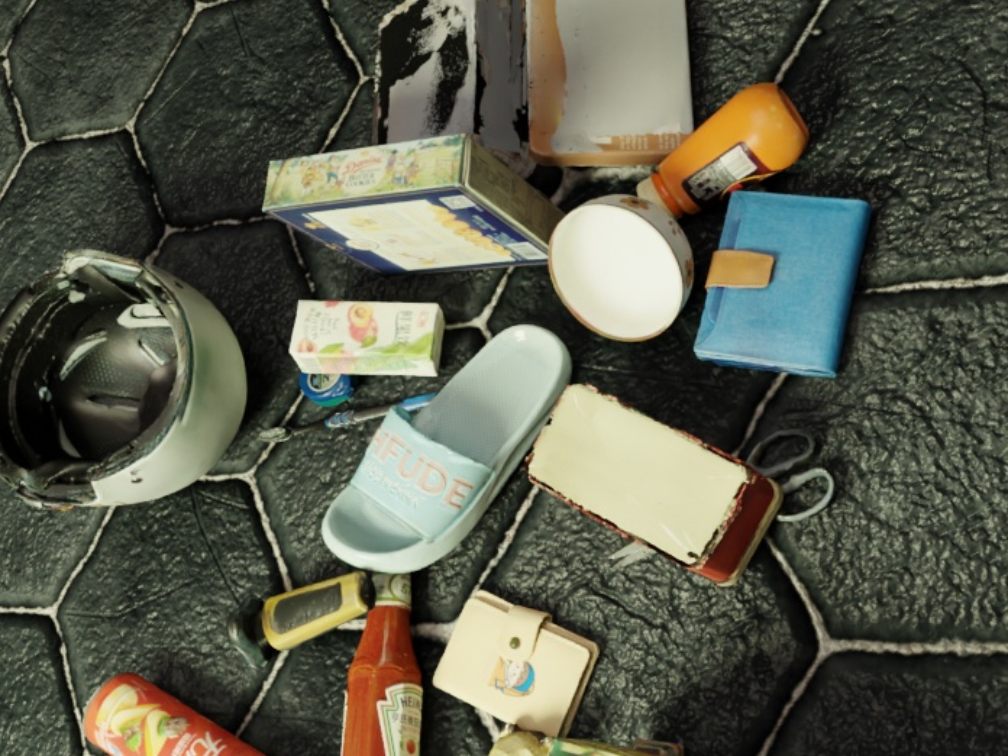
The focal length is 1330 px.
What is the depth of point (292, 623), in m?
1.029
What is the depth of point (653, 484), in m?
0.909
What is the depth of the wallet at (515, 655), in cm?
99.9
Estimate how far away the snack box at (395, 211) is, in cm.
105.6
